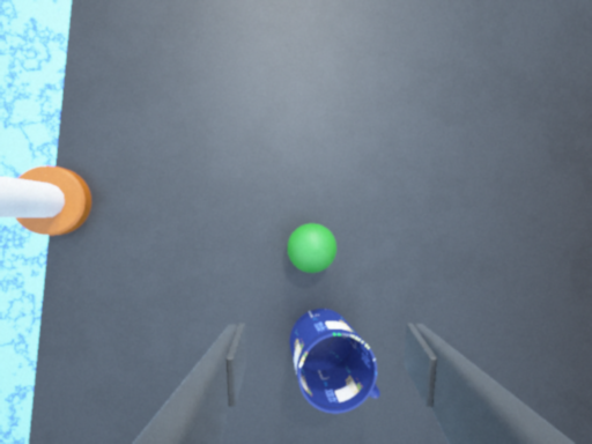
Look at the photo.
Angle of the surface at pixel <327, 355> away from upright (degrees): 90
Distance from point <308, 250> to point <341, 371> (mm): 189
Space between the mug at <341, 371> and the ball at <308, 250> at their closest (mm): 62
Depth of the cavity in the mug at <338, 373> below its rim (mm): 99
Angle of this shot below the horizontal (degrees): 83
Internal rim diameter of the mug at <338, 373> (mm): 89
